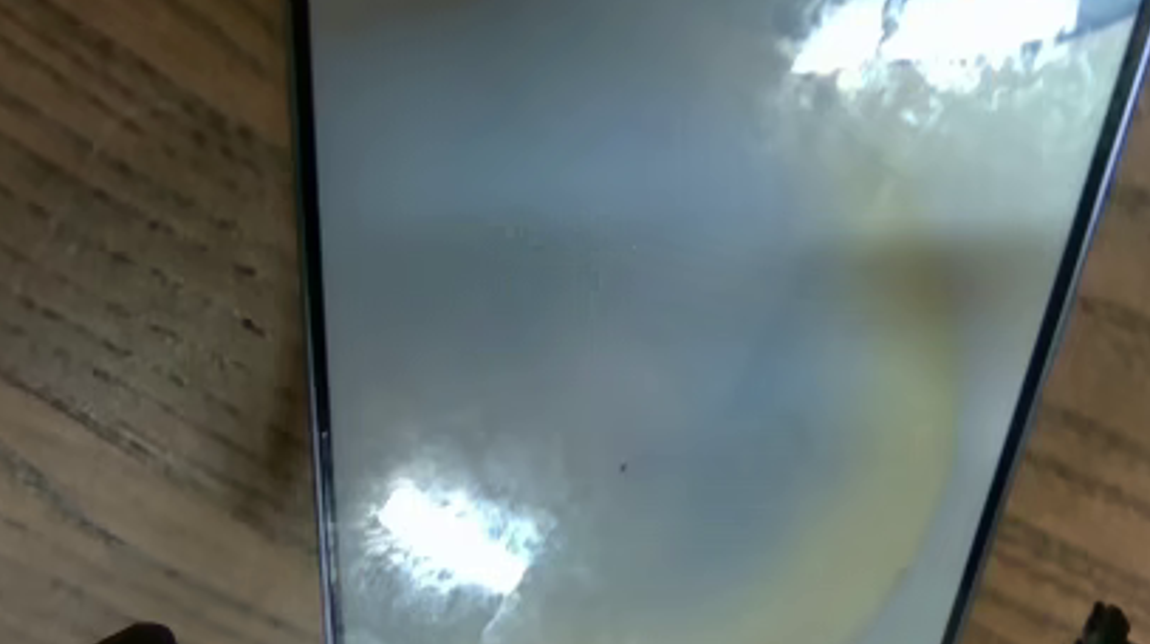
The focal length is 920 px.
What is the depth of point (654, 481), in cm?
10.5
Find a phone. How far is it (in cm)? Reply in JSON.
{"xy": [713, 83], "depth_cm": 8.8}
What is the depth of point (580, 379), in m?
0.100
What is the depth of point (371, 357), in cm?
9.9
